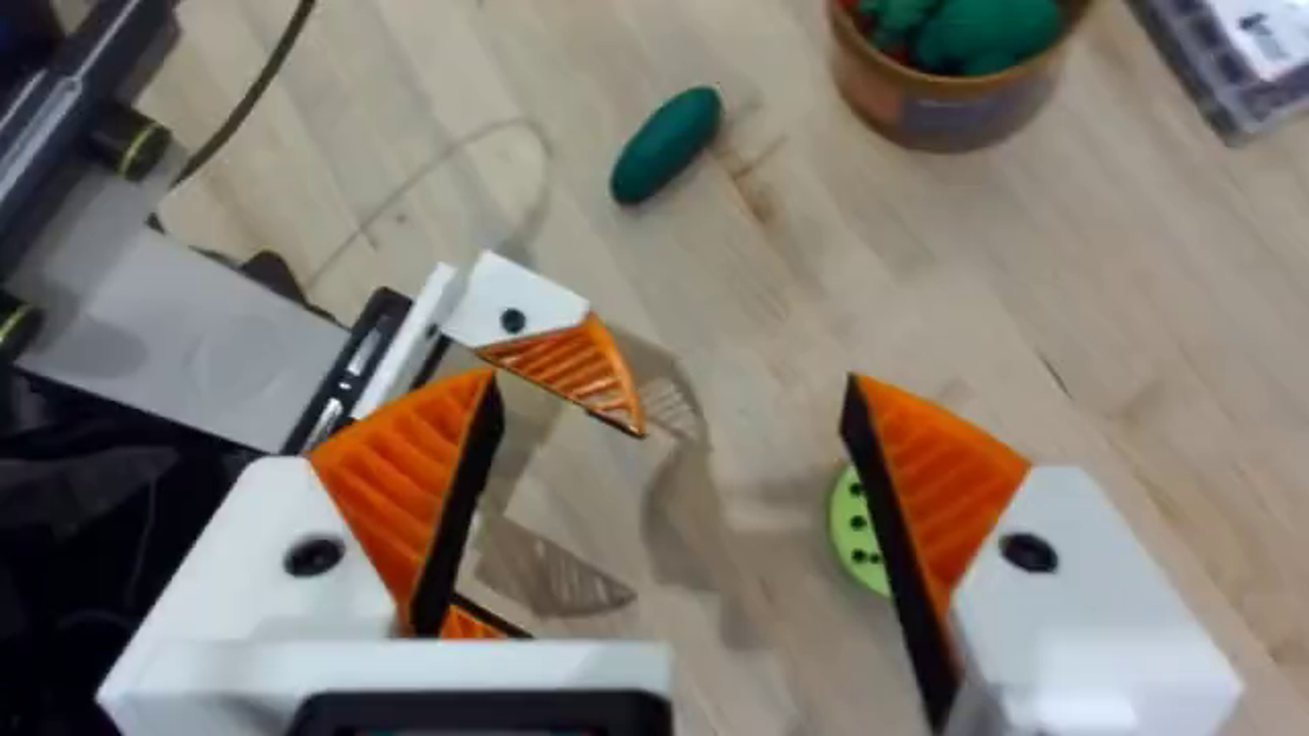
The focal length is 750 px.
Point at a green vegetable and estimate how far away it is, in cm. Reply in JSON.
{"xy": [675, 133], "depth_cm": 46.4}
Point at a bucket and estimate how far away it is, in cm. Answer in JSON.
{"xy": [937, 113], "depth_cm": 41.2}
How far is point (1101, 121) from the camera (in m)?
0.451
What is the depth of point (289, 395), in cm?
28.9
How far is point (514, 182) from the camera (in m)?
0.513
